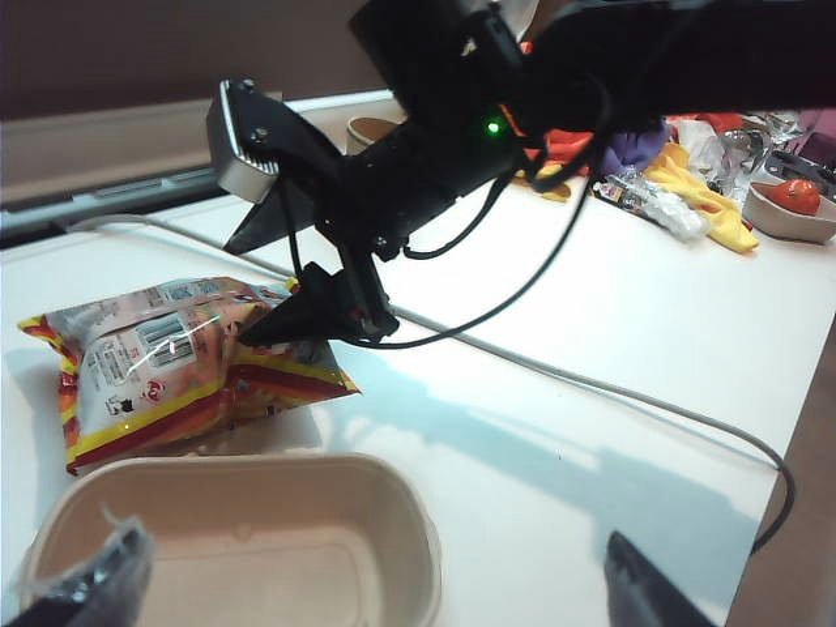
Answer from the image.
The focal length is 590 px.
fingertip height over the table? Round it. The tips are 25 cm up.
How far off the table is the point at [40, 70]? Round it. Its height is 8 cm.
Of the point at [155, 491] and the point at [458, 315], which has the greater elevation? It's the point at [155, 491].
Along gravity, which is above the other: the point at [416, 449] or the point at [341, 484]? It's the point at [341, 484].
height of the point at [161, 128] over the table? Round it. Its height is 3 cm.
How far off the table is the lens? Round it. It's 33 cm up.
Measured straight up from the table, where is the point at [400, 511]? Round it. It's 4 cm up.
